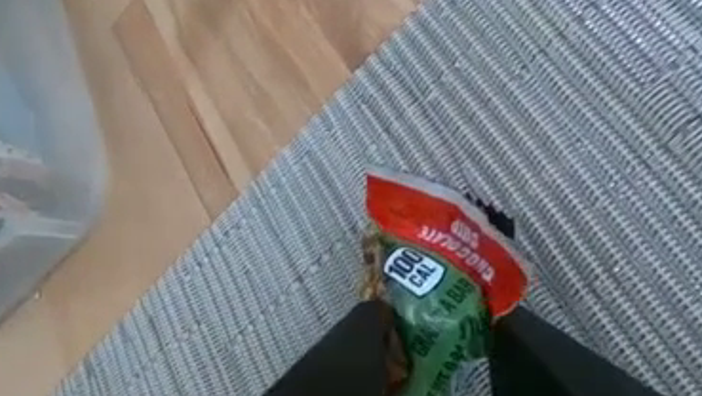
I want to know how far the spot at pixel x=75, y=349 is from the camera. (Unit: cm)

Close to 19.7 centimetres.

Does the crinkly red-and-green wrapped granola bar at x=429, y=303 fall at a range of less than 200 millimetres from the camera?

yes

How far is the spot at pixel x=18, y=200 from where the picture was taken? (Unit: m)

The spot at pixel x=18, y=200 sits about 0.192 metres away.

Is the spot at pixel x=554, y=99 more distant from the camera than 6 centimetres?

yes

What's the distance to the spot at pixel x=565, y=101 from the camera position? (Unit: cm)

Around 11.9 centimetres.

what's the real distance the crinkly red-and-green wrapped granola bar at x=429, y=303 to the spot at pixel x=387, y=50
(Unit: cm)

The distance is about 7.2 centimetres.

